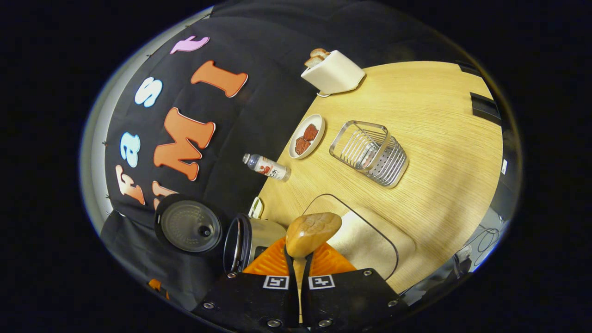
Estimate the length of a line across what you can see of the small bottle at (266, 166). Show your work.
True size ≈ 19.9 cm
Opposite edges: (243, 156), (289, 177)
Size in pixels = √((289 - 243)² + (177 - 156)²) = 51 px
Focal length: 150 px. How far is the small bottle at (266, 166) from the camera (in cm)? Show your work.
Depth = focal length · true size / size in pixels = 150 · 19.9 / 51 = 58.5 cm
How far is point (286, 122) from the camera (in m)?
0.762
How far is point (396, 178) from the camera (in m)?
0.207
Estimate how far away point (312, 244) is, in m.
0.093
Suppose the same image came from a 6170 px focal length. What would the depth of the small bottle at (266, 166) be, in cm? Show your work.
Depth = focal length · true size / size in pixels = 6170 · 19.9 / 51 = 2407.5 cm
